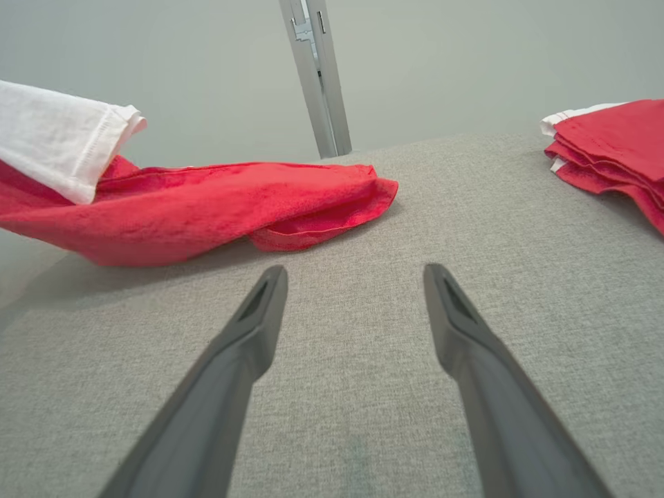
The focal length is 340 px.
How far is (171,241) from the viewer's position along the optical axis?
0.255 m

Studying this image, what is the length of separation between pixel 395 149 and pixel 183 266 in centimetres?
26.5

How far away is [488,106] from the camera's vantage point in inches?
26.70

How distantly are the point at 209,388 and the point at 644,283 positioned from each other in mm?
230

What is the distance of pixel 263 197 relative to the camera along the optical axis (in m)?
0.251

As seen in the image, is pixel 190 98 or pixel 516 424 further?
pixel 190 98

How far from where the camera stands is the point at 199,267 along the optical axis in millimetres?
279

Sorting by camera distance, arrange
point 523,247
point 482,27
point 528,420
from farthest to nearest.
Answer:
1. point 482,27
2. point 523,247
3. point 528,420

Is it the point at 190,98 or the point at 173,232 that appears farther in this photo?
the point at 190,98

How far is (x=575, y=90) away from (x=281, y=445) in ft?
2.662

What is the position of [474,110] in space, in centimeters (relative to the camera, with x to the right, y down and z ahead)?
(28.9, -28.2, 68.5)

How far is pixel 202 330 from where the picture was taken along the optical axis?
8.84 inches

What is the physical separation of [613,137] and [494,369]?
27.8cm

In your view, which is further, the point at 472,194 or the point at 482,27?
the point at 482,27

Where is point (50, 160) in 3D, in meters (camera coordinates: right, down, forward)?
(-0.202, -0.064, 0.246)

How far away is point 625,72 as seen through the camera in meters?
0.626

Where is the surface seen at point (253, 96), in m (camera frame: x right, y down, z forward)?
(-0.154, -0.301, 0.679)

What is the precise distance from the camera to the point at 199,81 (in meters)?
0.666

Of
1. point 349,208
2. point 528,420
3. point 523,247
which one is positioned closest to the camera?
point 528,420

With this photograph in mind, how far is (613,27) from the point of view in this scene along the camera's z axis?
583 millimetres

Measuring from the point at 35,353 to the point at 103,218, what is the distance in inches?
4.39

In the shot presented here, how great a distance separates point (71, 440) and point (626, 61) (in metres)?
0.946

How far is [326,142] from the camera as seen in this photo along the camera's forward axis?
2.412 ft
